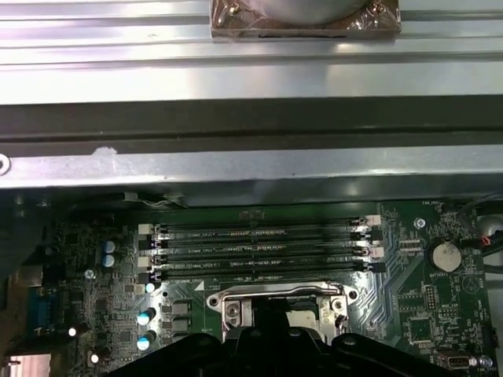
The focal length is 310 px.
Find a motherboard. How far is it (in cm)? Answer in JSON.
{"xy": [137, 280], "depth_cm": 21.2}
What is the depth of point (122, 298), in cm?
20.9
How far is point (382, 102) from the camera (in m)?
0.072
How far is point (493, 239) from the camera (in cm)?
23.3
